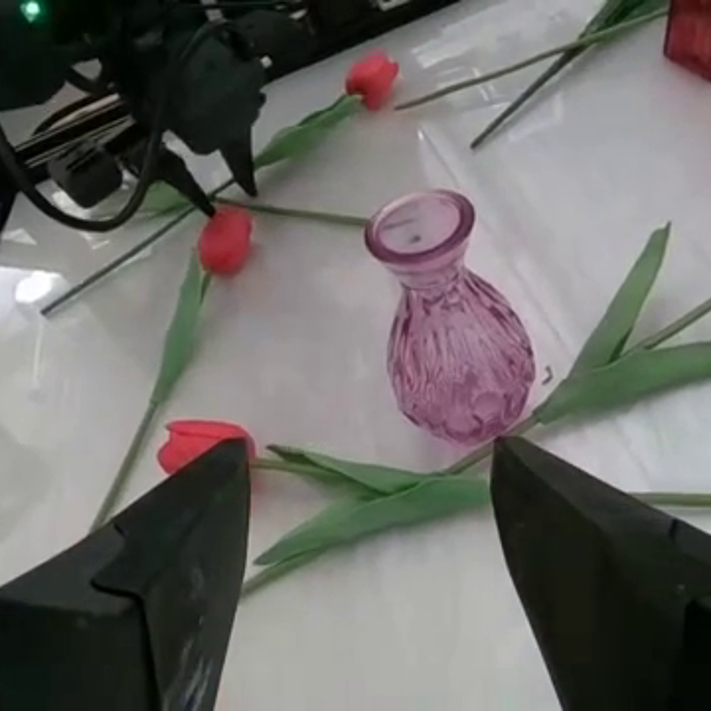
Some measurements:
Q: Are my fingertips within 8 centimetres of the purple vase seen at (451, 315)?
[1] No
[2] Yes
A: 1
